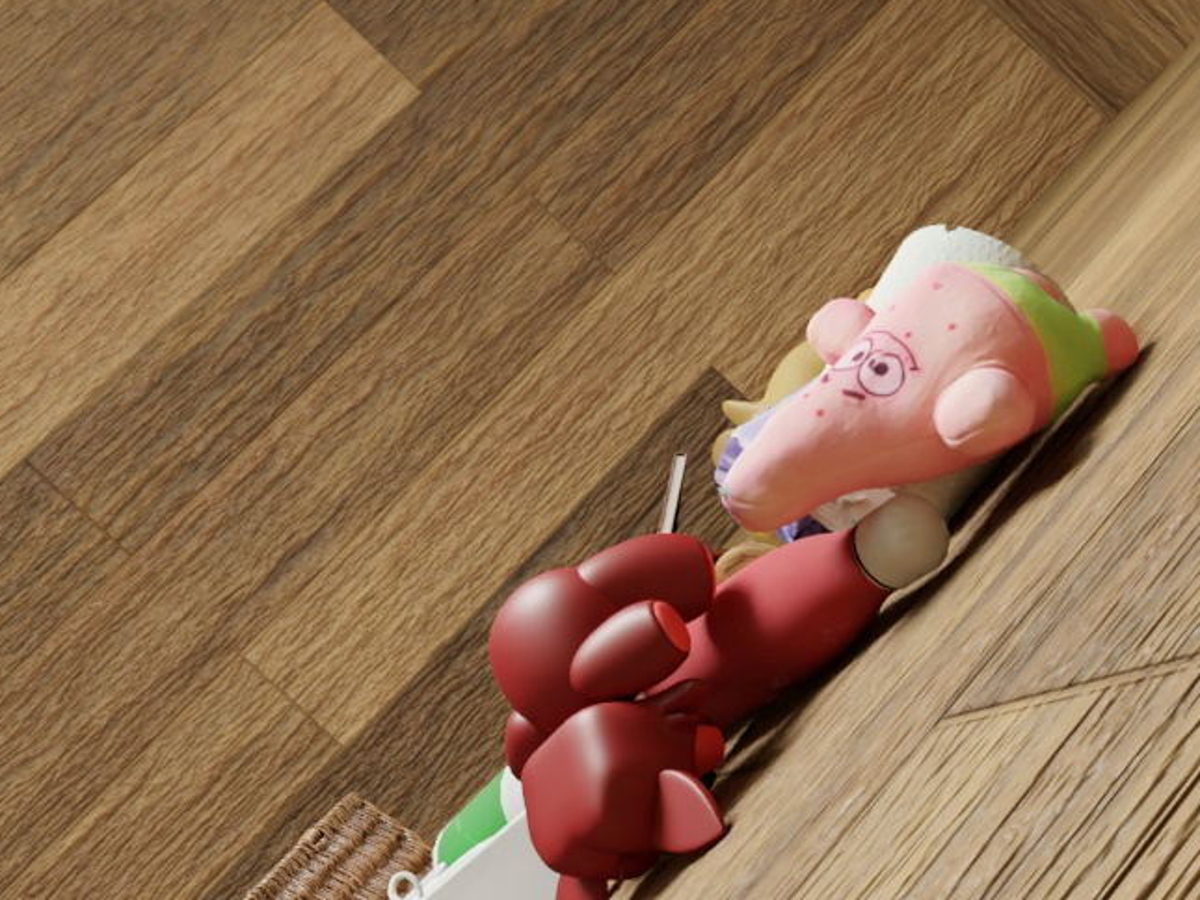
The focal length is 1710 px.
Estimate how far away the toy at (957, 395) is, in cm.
89.0
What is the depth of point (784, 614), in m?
0.911
